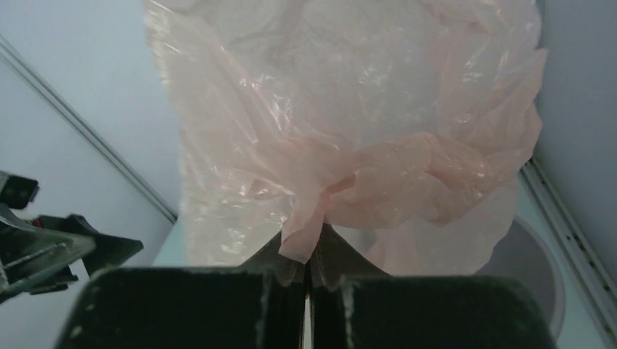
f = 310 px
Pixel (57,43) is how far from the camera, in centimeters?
79.4 cm.
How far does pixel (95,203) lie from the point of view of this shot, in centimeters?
96.8 cm.
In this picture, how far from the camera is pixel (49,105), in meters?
0.896 m.
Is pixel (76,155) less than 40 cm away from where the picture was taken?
No.
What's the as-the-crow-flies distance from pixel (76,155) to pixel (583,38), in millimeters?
1240 mm.
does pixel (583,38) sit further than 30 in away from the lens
No.
